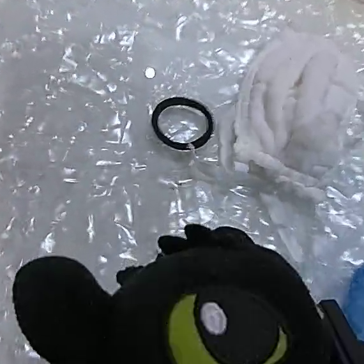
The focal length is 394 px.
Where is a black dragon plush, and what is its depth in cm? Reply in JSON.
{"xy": [213, 341], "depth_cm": 8.0}
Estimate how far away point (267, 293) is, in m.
0.089
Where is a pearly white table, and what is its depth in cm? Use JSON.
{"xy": [66, 41], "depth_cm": 30.6}
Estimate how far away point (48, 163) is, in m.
0.266
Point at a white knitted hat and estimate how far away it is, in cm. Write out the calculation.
Position in the image: (296, 99)
Edge pixels: (238, 89), (344, 127)
Size in the image = sqrt((344 - 238)**2 + (127 - 89)**2) = 113 px
Physical size ~ 8.7 cm
Depth = focal length * physical size / size in the image = 394 * 8.7 / 113 = 30.3 cm
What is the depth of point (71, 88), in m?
0.290
